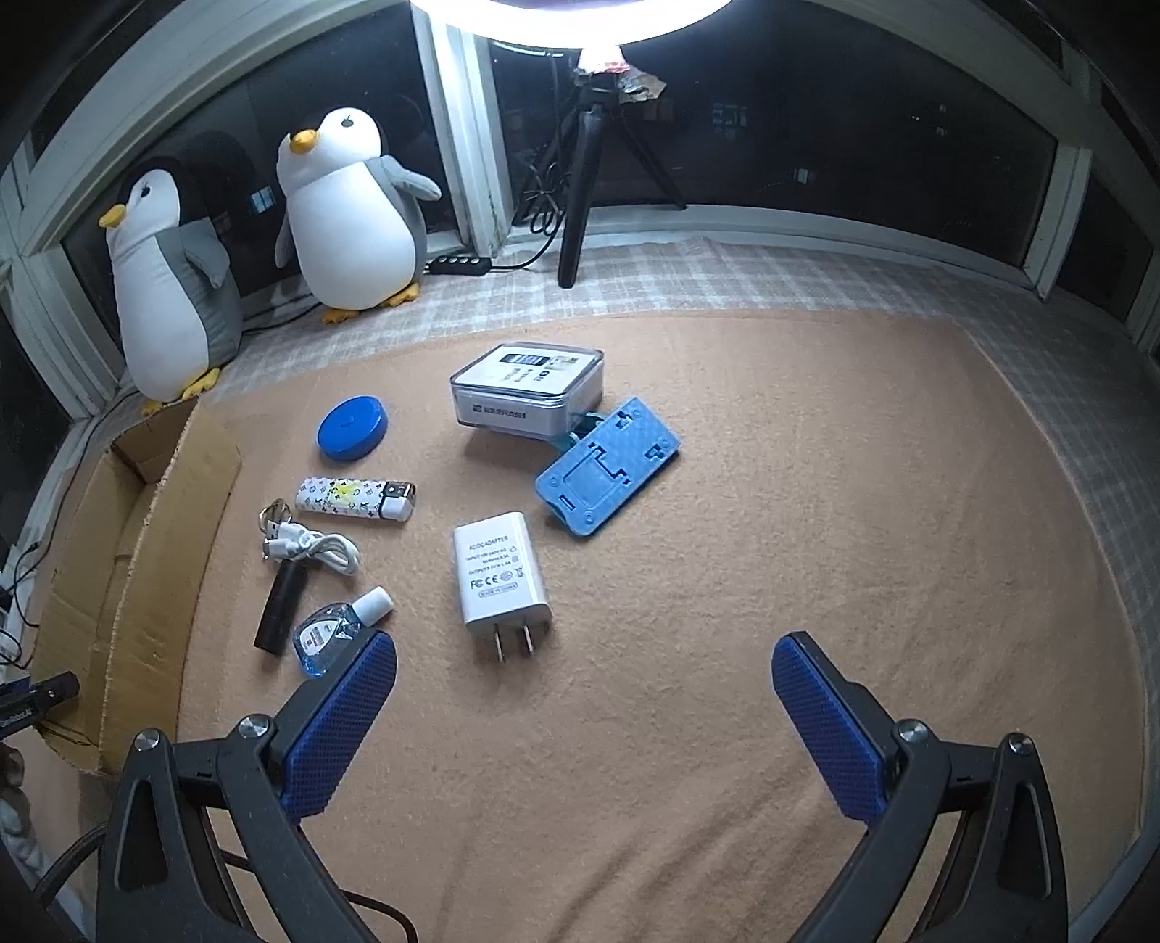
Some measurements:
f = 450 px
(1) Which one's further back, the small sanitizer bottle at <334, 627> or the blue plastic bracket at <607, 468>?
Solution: blue plastic bracket
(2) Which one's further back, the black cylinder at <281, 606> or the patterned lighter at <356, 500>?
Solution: patterned lighter
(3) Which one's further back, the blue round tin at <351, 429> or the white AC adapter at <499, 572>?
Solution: blue round tin
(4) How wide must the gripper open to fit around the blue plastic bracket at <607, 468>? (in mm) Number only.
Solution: 39
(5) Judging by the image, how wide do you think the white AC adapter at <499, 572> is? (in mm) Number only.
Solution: 36
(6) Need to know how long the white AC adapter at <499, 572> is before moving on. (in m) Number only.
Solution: 0.051
